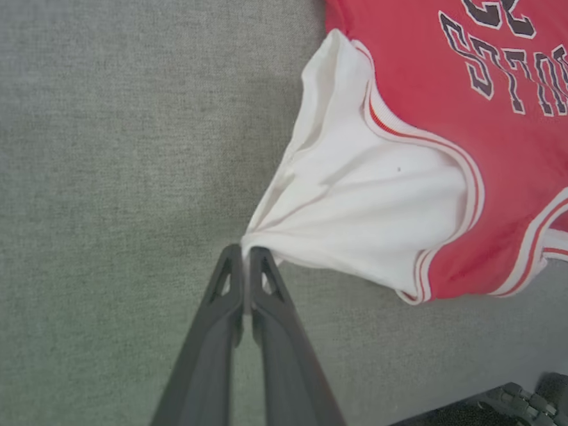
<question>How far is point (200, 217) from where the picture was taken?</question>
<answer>Approx. 15.8 cm</answer>
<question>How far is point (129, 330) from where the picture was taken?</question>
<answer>Approx. 14.2 cm</answer>
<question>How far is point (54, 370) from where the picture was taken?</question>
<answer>Approx. 13.1 cm</answer>
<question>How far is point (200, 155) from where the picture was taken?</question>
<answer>Approx. 16.2 cm</answer>
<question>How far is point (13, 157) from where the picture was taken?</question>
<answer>Approx. 13.3 cm</answer>
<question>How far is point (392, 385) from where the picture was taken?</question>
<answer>Approx. 18.8 cm</answer>
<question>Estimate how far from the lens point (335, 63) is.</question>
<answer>Approx. 15.9 cm</answer>
